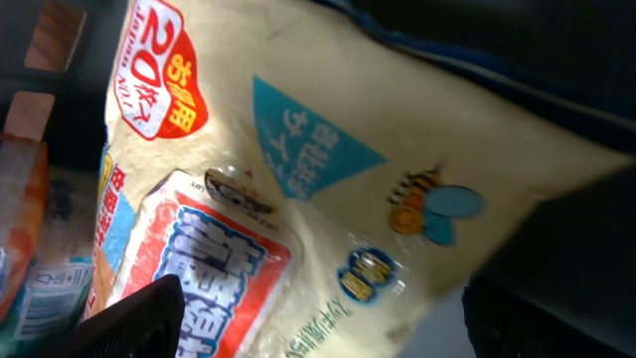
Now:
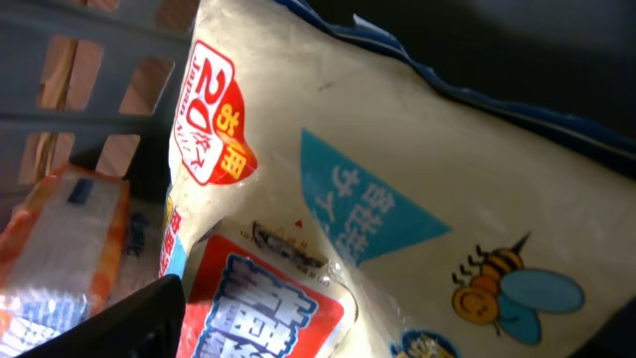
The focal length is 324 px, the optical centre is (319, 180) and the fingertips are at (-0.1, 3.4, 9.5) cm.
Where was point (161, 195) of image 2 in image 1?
[89, 159]
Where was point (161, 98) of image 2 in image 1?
[75, 52]
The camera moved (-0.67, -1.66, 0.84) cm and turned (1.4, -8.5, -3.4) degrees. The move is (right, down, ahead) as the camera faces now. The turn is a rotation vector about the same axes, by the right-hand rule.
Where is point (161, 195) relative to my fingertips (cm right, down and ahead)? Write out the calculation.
Match in image 1: (89, 159)
Lens distortion: small
Without the rotation = (89, 159) rotated by (-1.4, 8.5, 3.4) degrees = (156, 157)
Shift in y = 157 - 195 = -38 px
Pixels from centre = 157 - 180 = -23 px
Depth = (focal length * move down - pixels from centre * move ahead) / shift = (324 * (-1.66) - (-23) * 0.84) / (-38) = (-537.84 - (-19.32)) / (-38) = -518.52 / (-38) = 13.6 cm
Right of the camera = (x - centre x) * depth / focal length = (161 - 319) * 13.6 / 324 = -6.6 cm
Down from the camera = (y - centre y) * depth / focal length = (195 - 180) * 13.6 / 324 = 0.6 cm
Offset = (right, down, depth) - fingertips = (-6.6, 0.6, 13.6) - (-0.1, 3.4, 9.5) = (-6.5, -2.8, 4.1) cm
Is that point where the fingertips would close? no
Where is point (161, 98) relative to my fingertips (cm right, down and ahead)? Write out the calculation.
Match in image 1: (75, 52)
Lens distortion: small
Without the rotation = (75, 52) rotated by (-1.4, 8.5, 3.4) degrees = (152, 61)
Shift in y = 61 - 98 = -37 px
Pixels from centre = 61 - 180 = -119 px
Depth = (focal length * move down - pixels from centre * move ahead) / shift = (324 * (-1.66) - (-119) * 0.84) / (-37) = (-537.84 - (-99.96)) / (-37) = -437.88 / (-37) = 11.8 cm
Right of the camera = (x - centre x) * depth / focal length = (161 - 319) * 11.8 / 324 = -5.8 cm
Down from the camera = (y - centre y) * depth / focal length = (98 - 180) * 11.8 / 324 = -3.0 cm
Offset = (right, down, depth) - fingertips = (-5.8, -3.0, 11.8) - (-0.1, 3.4, 9.5) = (-5.7, -6.4, 2.3) cm
Is that point where the fingertips would close? no
